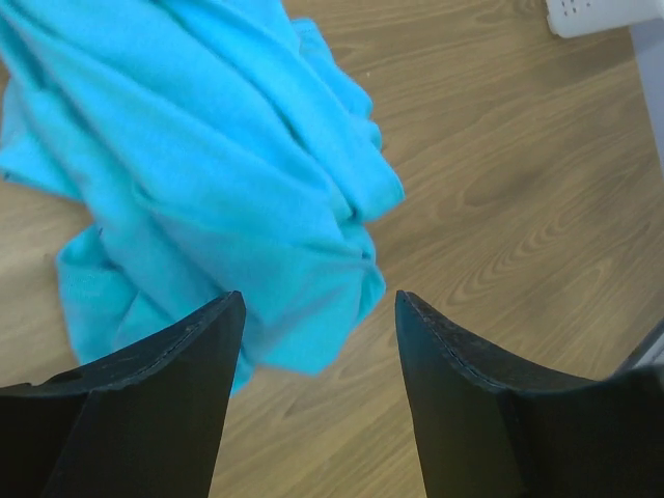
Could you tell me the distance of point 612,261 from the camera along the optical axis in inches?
18.11

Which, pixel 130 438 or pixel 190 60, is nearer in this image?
pixel 130 438

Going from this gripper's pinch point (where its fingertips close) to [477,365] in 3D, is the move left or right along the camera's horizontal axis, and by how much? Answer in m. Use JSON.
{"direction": "right", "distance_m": 0.034}

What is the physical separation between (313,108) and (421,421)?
6.06 inches

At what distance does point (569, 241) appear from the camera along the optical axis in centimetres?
41.9

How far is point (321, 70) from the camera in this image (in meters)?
0.234

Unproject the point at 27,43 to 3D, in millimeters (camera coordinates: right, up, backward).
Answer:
(-128, 88, -167)

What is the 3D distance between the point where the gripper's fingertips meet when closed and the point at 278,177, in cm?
6.4

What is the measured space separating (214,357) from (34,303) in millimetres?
136

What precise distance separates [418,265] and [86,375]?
0.267m

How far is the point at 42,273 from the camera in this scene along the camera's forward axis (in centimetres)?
19.8

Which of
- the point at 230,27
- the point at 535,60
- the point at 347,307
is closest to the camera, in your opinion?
the point at 230,27

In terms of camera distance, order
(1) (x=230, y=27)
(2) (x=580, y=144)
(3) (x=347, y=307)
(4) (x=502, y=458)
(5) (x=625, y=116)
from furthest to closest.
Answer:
(5) (x=625, y=116)
(2) (x=580, y=144)
(3) (x=347, y=307)
(1) (x=230, y=27)
(4) (x=502, y=458)

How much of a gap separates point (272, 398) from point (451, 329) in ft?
0.592

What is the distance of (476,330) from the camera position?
1.136ft

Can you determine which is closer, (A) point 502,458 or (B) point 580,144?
(A) point 502,458

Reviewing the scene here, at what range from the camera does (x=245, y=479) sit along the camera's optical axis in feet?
0.800

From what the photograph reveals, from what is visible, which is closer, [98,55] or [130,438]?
[130,438]

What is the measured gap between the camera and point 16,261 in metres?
0.193

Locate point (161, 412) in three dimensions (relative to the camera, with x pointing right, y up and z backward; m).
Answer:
(-0.035, -0.032, -0.082)

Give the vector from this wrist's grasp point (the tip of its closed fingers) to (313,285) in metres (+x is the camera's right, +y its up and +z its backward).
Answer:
(-0.004, 0.001, -0.050)

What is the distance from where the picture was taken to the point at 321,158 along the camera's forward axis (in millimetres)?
205

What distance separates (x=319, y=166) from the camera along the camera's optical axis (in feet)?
0.664

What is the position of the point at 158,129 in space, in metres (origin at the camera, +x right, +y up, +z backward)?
(-0.074, 0.053, -0.169)

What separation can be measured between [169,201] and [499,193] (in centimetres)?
29.4

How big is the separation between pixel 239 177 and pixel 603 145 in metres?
0.458

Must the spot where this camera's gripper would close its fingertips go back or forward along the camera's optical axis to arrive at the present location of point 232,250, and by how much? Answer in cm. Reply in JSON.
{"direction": "forward", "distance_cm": 2.7}
